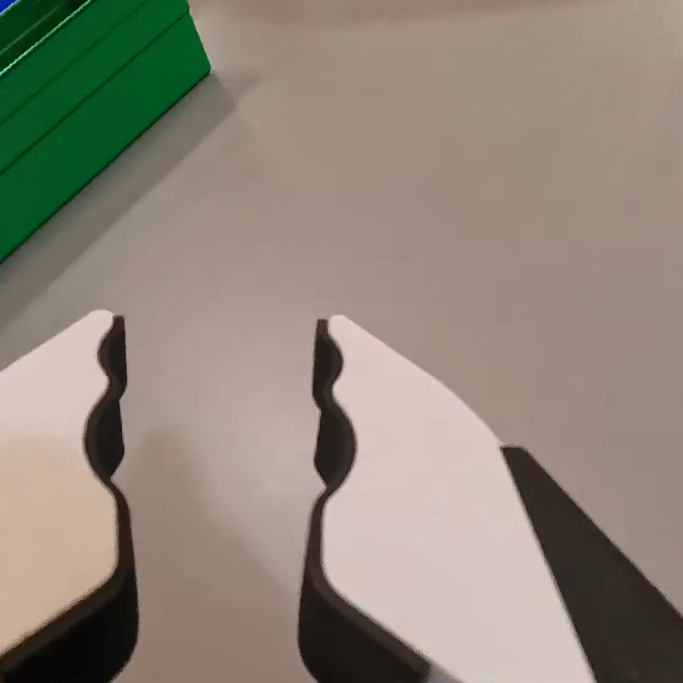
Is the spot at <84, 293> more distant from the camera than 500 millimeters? Nope.
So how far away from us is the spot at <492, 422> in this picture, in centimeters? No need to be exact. 23 centimeters.
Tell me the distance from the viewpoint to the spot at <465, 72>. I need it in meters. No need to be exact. 0.39 meters.
